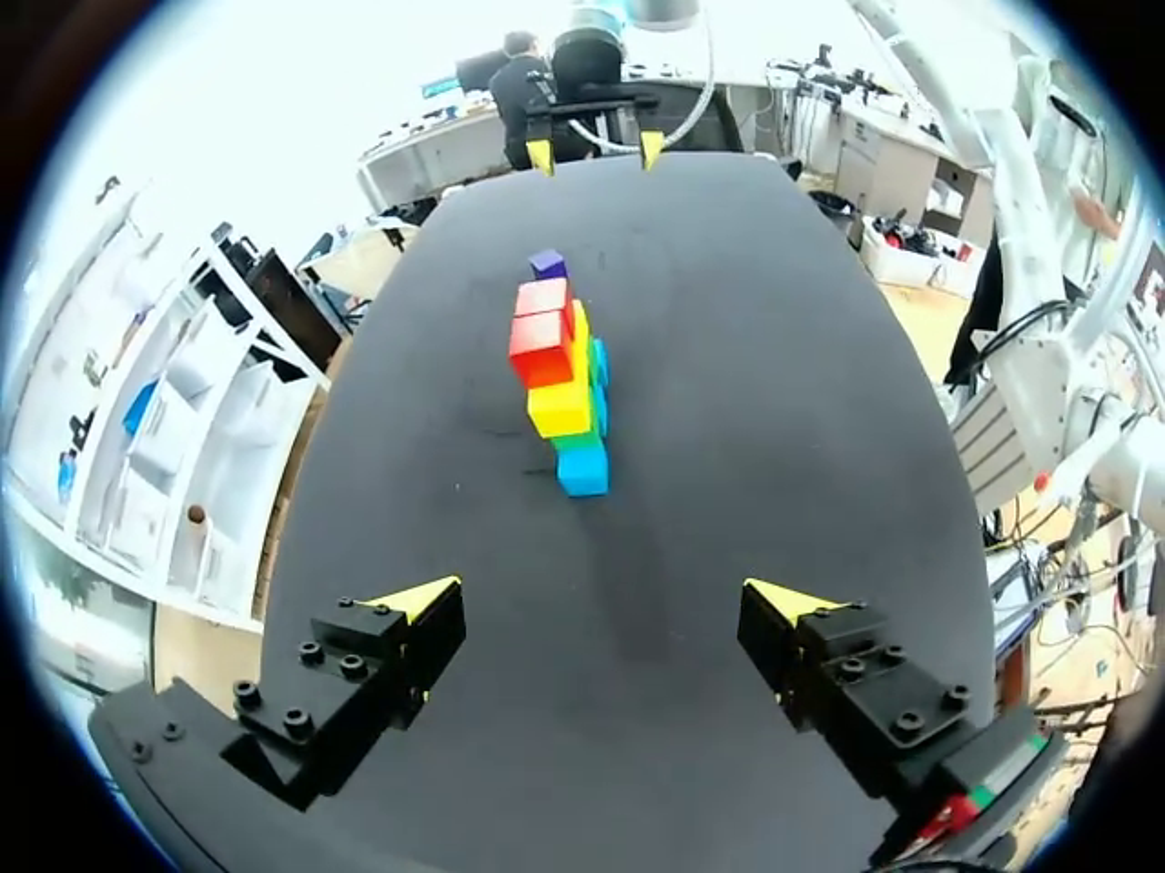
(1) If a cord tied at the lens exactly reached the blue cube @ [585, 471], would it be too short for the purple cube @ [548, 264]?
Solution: yes
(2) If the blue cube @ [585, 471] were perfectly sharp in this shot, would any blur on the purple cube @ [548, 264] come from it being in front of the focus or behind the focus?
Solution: behind the focus
